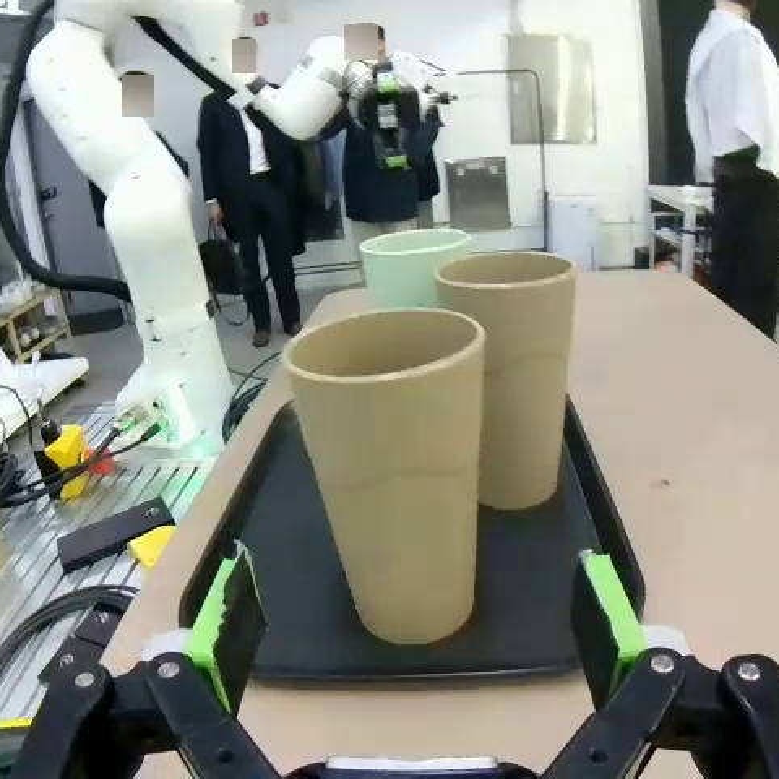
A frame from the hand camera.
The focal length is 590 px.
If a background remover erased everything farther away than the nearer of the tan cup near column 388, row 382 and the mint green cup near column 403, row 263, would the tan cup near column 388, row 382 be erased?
No
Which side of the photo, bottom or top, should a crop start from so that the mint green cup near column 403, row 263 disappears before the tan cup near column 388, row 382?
Top
